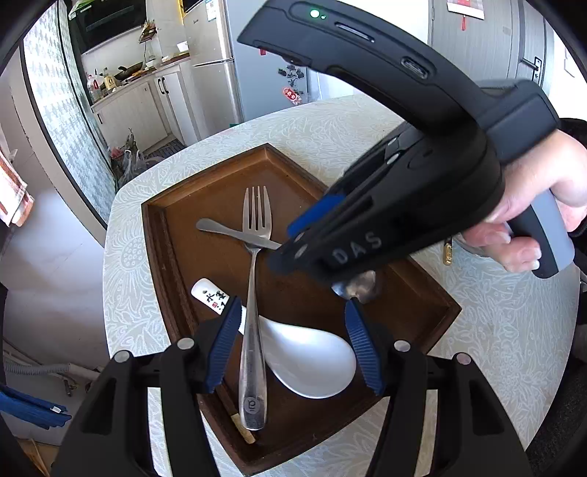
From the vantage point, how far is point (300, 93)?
89.1 cm

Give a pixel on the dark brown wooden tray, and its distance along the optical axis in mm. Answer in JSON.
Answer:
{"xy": [172, 234], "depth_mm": 207}

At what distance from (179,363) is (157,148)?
86.85 inches

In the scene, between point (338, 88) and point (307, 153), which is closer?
point (307, 153)

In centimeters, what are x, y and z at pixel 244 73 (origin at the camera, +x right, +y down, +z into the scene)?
(-17.9, -65.1, 67.0)

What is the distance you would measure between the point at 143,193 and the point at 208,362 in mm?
312

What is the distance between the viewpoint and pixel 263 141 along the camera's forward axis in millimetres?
334

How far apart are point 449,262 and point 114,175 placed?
1.897 meters

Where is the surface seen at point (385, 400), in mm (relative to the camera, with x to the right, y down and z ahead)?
(63, 107, 116)

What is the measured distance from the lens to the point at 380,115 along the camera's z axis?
386 millimetres

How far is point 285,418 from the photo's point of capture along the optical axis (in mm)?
110

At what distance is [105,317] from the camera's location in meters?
0.164

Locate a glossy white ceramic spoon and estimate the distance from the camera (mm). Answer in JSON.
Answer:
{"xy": [311, 352], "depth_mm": 120}

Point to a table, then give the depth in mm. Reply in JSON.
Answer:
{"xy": [125, 257], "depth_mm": 210}

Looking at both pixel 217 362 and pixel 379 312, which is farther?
pixel 379 312

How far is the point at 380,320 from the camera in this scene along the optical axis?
0.476 ft

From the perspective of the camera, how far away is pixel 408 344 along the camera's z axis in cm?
7.2

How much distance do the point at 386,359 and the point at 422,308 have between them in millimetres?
99

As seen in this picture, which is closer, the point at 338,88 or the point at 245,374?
the point at 245,374

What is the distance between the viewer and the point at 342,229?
67mm
